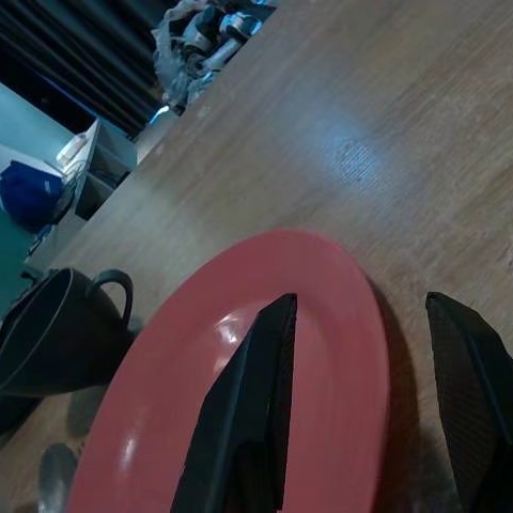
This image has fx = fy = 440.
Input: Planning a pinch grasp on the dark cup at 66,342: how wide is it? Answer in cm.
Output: Close to 8.8 cm.
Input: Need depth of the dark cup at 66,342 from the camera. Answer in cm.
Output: Its depth is about 27.5 cm.
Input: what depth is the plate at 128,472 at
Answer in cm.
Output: It's 22.2 cm away.
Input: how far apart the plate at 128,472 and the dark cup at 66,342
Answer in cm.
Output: About 9.9 cm.
